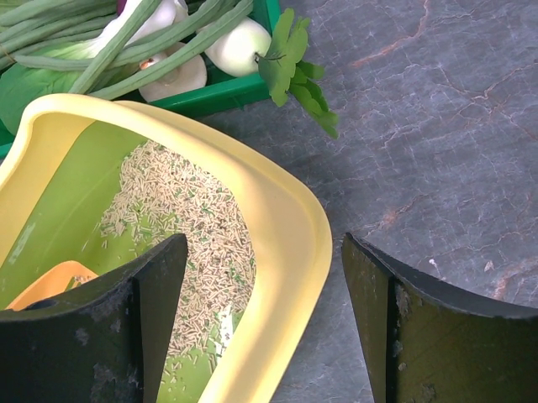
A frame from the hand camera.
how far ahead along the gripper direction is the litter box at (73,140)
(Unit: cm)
16.0
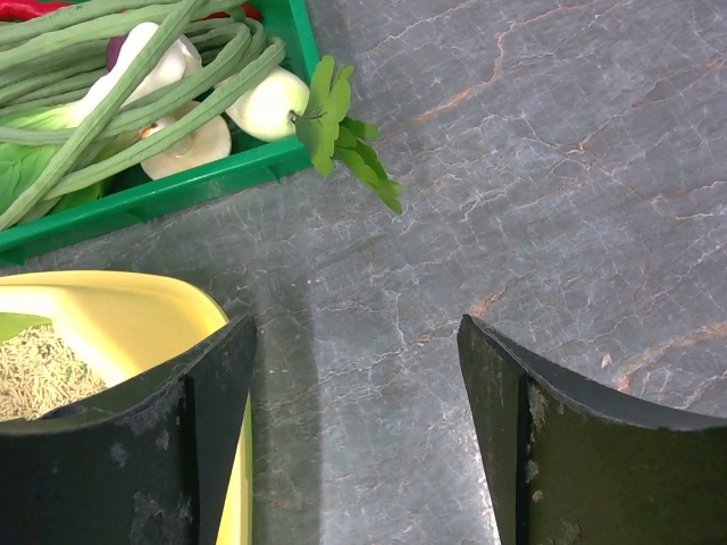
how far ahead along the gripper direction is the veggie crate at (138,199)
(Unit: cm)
17.5
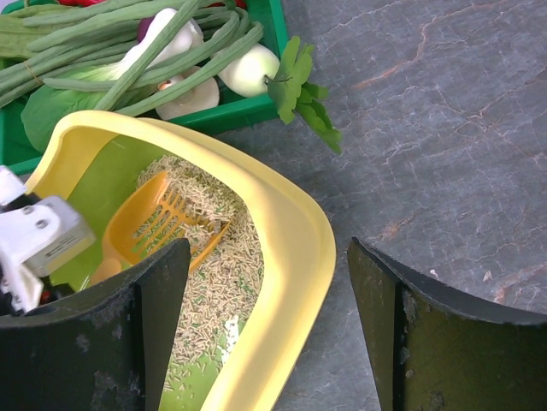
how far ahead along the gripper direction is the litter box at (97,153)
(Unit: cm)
17.2
